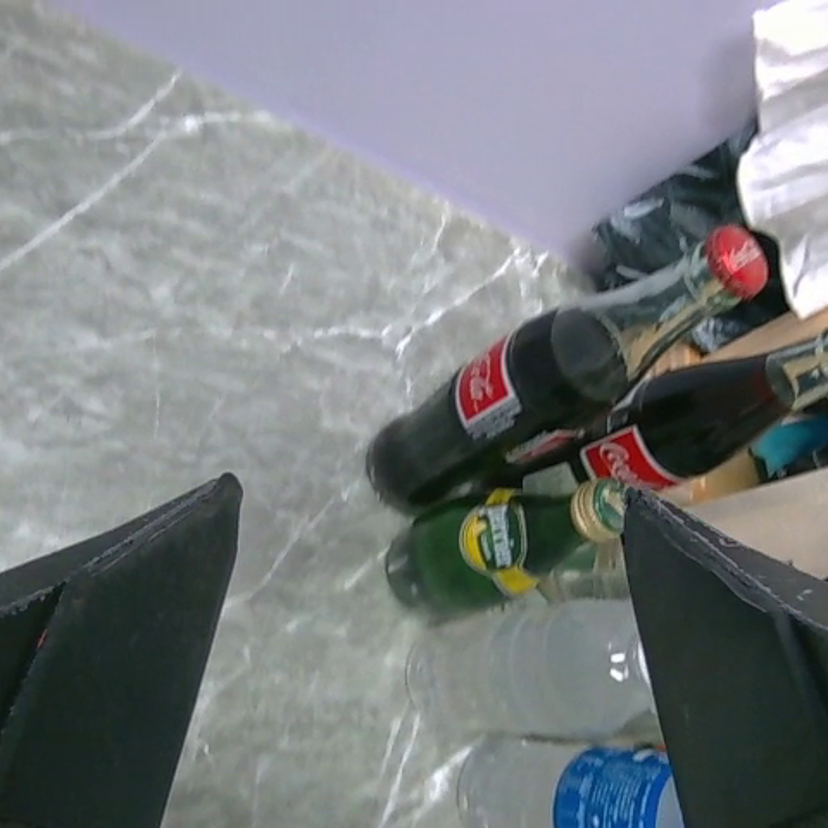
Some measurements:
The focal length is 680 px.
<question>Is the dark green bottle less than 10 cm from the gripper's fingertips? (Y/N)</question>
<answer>N</answer>
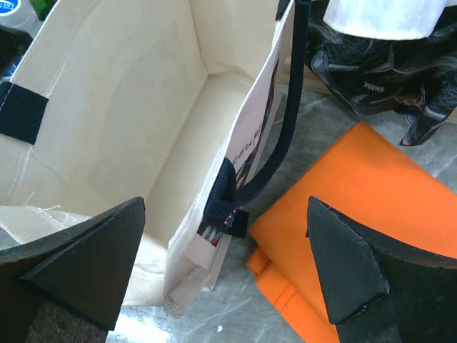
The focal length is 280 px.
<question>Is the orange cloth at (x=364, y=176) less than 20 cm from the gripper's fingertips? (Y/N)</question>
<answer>N</answer>
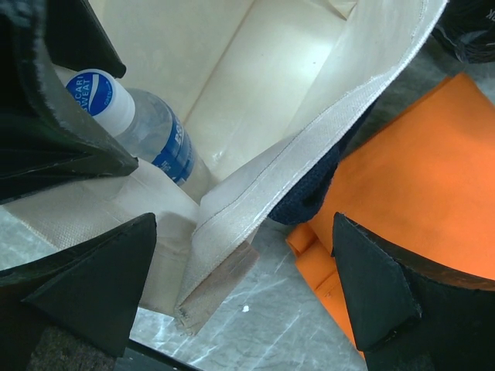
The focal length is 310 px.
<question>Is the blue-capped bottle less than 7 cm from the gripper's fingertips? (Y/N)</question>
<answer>N</answer>
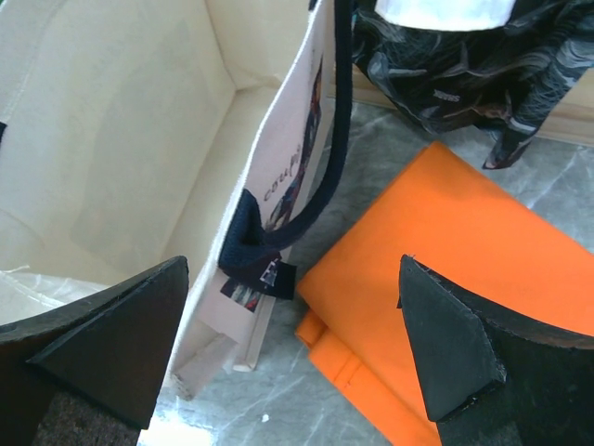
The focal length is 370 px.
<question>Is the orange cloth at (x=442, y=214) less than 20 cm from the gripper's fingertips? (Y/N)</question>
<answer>N</answer>
